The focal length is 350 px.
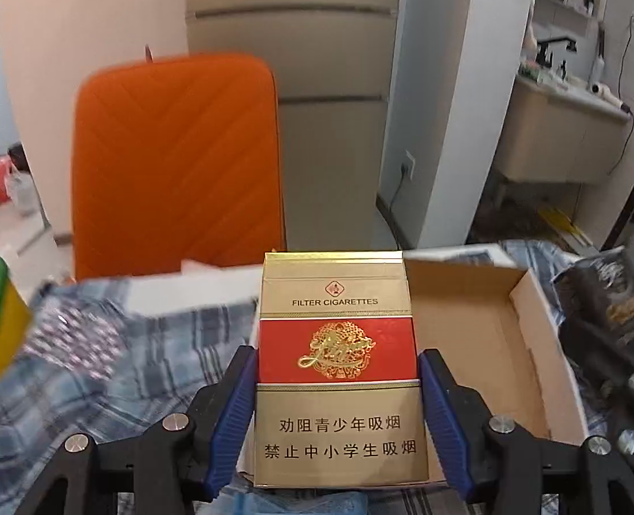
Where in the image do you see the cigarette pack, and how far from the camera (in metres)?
[336,368], 0.112 metres

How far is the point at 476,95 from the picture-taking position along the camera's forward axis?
963mm

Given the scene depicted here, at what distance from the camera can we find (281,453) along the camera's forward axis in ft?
0.321

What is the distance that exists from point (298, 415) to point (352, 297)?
0.150ft

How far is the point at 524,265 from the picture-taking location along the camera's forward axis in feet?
1.183

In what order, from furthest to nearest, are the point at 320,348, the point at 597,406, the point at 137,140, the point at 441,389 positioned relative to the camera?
1. the point at 137,140
2. the point at 597,406
3. the point at 320,348
4. the point at 441,389

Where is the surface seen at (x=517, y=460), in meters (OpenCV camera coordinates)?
(0.043, 0.044, 0.058)

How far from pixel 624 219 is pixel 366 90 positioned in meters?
1.628

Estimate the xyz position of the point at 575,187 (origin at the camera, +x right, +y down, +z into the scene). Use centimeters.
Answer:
(152.4, -42.6, 164.6)

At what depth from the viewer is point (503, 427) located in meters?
0.070

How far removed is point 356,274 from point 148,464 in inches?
3.72

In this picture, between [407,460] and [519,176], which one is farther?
[519,176]

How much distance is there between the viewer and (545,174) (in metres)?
1.232

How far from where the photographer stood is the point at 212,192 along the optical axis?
0.481m

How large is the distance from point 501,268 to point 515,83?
1.109m

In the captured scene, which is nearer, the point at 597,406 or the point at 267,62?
the point at 597,406

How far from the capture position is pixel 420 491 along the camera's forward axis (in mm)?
192

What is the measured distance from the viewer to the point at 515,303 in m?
0.302
